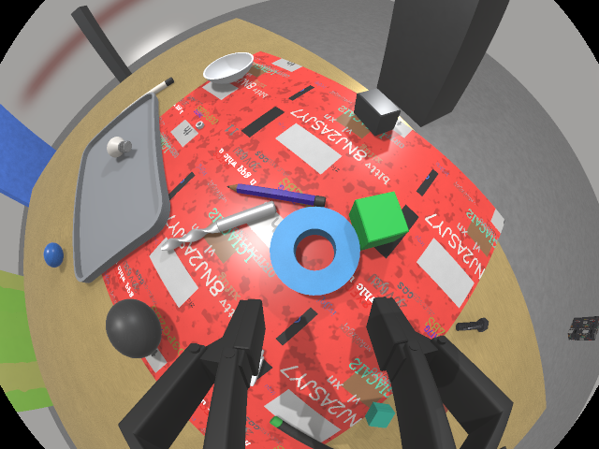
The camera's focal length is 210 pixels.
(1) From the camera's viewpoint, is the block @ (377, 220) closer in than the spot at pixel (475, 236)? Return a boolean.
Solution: true
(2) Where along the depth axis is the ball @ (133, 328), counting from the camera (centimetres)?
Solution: 11.8
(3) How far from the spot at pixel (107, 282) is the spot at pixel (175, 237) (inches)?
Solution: 5.1
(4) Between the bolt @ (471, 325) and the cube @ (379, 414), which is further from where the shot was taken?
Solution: bolt
